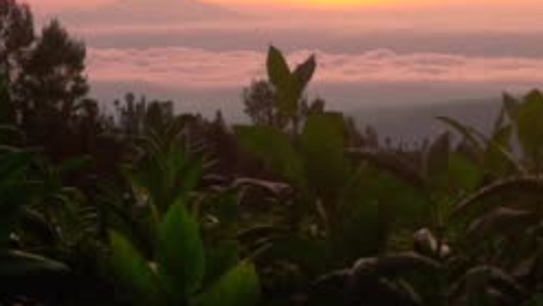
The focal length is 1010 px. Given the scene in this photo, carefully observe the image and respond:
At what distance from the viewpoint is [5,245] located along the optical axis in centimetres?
251

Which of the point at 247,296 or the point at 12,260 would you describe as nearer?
the point at 247,296

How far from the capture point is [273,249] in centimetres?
222

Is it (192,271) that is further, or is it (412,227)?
(412,227)

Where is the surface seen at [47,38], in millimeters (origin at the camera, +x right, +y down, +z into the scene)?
(-15148, -7794, 72019)

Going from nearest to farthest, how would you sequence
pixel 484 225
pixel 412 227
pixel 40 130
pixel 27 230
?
pixel 484 225
pixel 412 227
pixel 27 230
pixel 40 130

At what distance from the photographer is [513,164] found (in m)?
2.41

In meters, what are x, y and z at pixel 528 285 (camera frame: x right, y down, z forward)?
(0.55, 0.28, 2.12)

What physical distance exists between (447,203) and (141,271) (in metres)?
0.92

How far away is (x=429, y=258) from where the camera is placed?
1.91 metres

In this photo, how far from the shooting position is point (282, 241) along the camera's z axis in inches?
85.6

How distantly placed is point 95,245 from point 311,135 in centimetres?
64

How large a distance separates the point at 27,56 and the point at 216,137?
2639 inches

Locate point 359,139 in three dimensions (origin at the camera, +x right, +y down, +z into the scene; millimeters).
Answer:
(244, -37, 2807)

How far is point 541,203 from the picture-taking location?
89.1 inches

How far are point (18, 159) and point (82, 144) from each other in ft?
17.2

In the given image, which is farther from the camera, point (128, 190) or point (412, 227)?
point (128, 190)

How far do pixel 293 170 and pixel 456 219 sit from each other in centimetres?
38

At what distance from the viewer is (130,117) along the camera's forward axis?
23.9 ft

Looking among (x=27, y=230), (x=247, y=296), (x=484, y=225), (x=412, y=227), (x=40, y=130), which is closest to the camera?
(x=247, y=296)

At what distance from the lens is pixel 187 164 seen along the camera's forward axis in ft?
9.39

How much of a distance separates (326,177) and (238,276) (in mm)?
719

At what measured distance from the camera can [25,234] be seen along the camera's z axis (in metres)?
2.96
